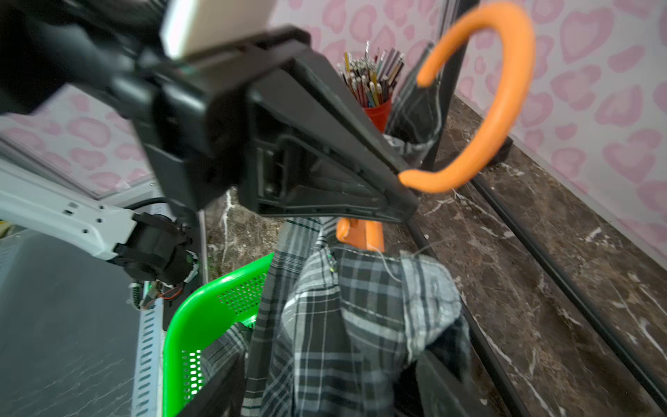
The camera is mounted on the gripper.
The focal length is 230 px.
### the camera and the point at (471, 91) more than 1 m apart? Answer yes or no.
no

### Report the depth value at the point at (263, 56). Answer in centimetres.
Roughly 9 cm.

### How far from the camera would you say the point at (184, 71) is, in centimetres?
Depth: 7 cm.

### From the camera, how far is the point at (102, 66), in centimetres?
Estimated at 10 cm.

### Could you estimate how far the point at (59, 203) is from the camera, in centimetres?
Its depth is about 29 cm.

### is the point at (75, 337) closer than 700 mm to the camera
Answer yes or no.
yes

